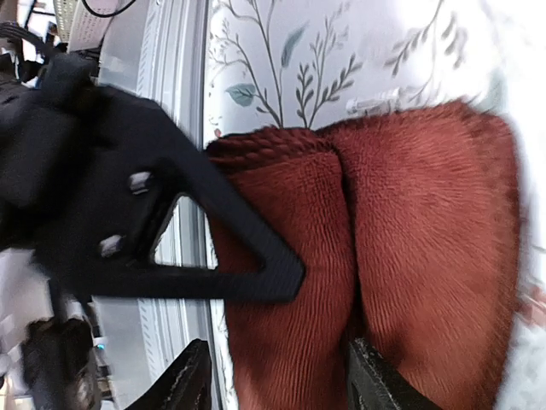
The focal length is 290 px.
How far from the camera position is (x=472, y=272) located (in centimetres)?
7.6

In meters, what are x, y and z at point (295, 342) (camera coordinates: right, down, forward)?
(0.008, 0.050, 0.097)

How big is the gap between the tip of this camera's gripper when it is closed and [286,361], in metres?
0.007

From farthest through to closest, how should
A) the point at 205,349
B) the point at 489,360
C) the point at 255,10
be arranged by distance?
the point at 255,10 → the point at 205,349 → the point at 489,360

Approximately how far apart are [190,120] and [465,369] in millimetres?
240

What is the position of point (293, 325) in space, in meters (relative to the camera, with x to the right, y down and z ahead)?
(0.007, 0.044, 0.099)

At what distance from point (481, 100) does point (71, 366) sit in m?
0.19

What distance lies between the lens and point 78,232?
0.07 m

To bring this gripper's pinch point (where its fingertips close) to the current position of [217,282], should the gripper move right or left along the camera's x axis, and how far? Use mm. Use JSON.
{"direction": "left", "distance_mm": 19}

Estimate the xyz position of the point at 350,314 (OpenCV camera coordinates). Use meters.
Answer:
(0.029, 0.043, 0.104)

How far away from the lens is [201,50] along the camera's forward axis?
215 millimetres

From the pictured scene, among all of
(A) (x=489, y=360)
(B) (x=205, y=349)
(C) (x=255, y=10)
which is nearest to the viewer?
(A) (x=489, y=360)

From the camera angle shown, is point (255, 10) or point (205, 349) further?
point (255, 10)

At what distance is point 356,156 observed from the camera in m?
0.11

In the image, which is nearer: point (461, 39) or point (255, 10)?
point (461, 39)

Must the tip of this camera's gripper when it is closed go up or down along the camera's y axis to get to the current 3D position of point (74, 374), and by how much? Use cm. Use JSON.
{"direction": "down", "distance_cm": 2.0}

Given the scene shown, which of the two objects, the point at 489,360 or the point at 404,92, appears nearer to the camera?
the point at 489,360

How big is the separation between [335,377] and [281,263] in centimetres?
5.2

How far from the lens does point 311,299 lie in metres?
0.10

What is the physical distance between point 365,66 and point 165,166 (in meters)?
0.09

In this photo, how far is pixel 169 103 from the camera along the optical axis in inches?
9.86

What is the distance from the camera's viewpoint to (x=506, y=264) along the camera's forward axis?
2.74 inches

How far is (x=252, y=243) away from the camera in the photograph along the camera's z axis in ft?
0.31

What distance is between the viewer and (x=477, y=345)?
72mm

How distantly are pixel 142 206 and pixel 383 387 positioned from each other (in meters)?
0.09

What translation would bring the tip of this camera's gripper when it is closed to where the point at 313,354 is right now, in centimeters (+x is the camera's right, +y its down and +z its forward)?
(1.3, 0.2, 0.1)

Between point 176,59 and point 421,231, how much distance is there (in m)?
0.26
